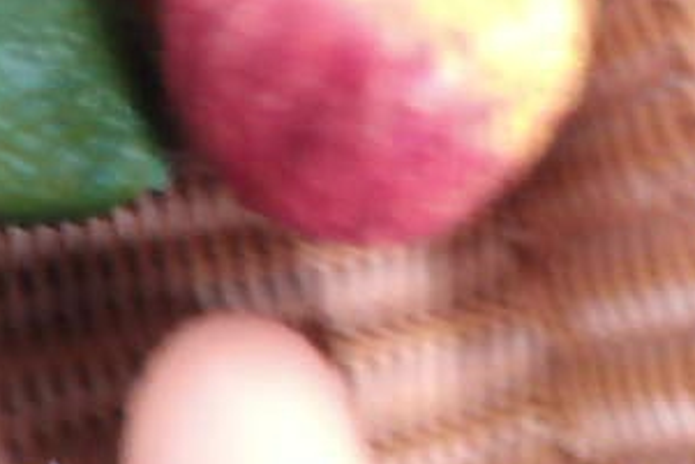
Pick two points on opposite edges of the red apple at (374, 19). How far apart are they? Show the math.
True size ≈ 6.7 cm
Edges: (163, 1), (586, 39)
Size in the image = √((586 − 163)² + (39 − 1)²) = 425 px
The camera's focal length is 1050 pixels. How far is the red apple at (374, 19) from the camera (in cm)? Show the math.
Depth = focal length × true size ÷ size in the image = 1050 × 6.7 ÷ 425 = 16.6 cm
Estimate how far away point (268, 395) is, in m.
0.179
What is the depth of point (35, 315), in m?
0.212
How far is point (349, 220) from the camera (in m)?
0.174
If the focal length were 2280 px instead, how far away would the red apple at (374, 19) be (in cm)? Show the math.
Depth = focal length × true size ÷ size in the image = 2280 × 6.7 ÷ 425 = 35.9 cm
